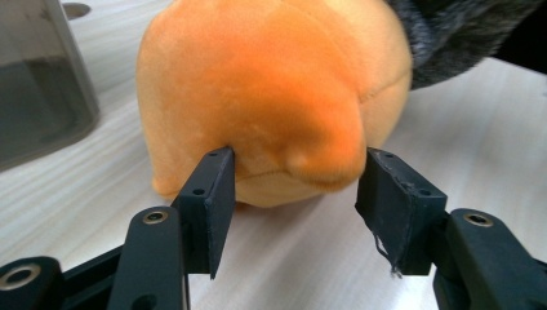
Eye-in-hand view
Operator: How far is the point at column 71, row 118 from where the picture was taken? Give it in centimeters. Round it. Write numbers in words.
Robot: seventeen centimetres
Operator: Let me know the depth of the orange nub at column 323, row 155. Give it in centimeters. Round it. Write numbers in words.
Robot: eight centimetres
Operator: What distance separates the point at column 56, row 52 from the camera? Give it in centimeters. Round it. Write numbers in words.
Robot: fourteen centimetres
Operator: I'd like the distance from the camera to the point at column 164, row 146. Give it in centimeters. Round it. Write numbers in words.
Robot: twelve centimetres
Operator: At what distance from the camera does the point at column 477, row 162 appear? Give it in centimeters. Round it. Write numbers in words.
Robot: nineteen centimetres
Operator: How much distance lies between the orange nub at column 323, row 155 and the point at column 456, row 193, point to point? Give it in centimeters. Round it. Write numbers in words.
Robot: fourteen centimetres
